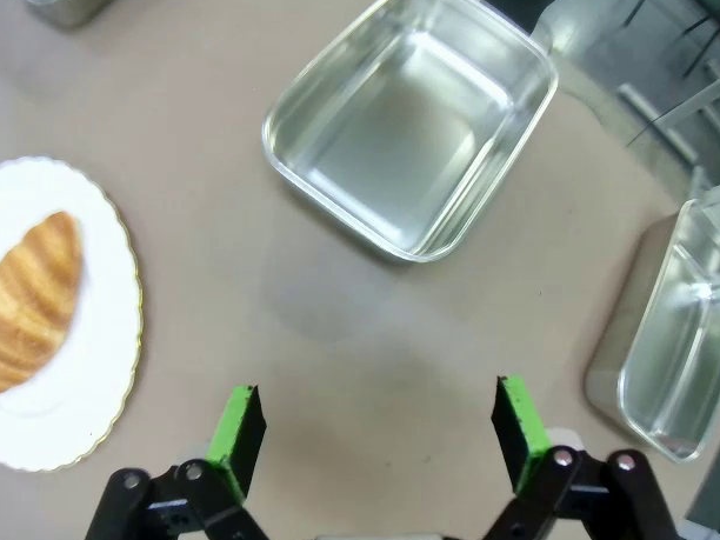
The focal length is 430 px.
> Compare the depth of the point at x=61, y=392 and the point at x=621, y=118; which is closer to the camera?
point at x=61, y=392
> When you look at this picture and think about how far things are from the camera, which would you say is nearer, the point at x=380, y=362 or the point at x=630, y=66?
point at x=380, y=362
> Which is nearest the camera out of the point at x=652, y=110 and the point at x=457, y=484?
point at x=457, y=484
